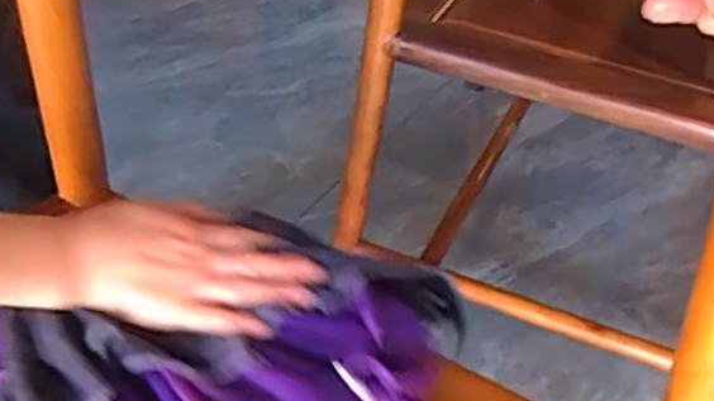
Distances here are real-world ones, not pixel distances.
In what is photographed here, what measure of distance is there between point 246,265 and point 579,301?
2.416 feet

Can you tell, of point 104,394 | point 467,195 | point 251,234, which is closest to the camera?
point 104,394

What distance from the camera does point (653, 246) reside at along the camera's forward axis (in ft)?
4.172

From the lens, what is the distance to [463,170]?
1.425 meters

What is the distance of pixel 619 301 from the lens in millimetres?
1152

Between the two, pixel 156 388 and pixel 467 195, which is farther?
pixel 467 195

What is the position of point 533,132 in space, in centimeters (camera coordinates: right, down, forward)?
(33.8, -13.0, 149.7)

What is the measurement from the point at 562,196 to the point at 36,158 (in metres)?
0.859

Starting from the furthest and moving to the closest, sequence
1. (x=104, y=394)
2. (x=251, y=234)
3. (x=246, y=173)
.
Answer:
(x=246, y=173) → (x=251, y=234) → (x=104, y=394)

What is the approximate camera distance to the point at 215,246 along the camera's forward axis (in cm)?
53.0

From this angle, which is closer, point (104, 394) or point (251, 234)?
point (104, 394)

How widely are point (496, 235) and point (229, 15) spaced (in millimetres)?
883

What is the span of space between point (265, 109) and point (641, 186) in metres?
0.683

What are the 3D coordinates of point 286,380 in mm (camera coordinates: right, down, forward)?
(-42, 108, 478)

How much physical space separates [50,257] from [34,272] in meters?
0.013

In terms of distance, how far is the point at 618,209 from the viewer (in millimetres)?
1320

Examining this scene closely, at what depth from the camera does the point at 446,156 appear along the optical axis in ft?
4.688

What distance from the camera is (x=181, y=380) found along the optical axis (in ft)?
1.555

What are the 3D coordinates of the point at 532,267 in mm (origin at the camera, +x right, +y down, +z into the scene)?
(270, 103, 1195)

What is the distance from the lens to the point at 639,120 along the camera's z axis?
0.727 meters

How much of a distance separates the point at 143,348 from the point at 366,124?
1.591 ft

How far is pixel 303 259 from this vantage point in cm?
54.2

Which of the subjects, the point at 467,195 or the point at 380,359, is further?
the point at 467,195
